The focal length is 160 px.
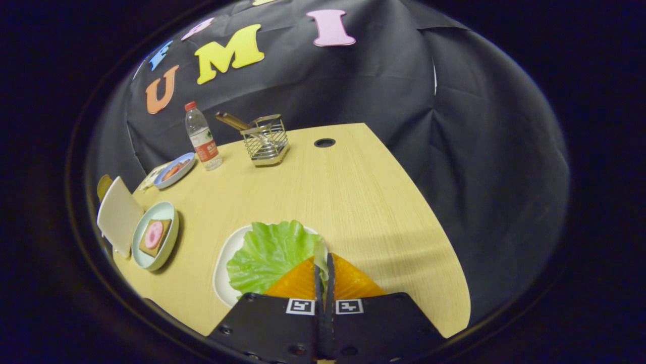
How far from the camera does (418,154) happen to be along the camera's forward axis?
0.710 meters

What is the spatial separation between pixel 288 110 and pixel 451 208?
856mm

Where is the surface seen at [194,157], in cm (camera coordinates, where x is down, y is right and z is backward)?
(-11.8, -49.3, -43.9)

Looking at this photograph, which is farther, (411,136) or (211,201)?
(411,136)

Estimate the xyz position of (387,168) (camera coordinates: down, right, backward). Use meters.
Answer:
(-0.039, 0.118, -0.311)

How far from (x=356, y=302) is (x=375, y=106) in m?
0.729

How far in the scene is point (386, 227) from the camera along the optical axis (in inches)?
7.78

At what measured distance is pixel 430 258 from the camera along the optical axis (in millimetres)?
147

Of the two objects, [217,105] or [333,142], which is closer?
[333,142]

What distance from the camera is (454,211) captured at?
0.543 m

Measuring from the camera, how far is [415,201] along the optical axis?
0.750 feet

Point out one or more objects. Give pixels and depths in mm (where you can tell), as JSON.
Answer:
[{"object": "white tray", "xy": [224, 260]}, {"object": "leafy greens", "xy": [270, 253], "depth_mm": 152}]

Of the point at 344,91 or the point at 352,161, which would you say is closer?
the point at 352,161

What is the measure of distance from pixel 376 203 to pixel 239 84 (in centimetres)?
72.9

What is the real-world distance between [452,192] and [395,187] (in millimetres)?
514

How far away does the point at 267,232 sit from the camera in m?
0.173

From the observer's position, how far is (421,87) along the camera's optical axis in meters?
0.483

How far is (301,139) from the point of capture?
1.575ft
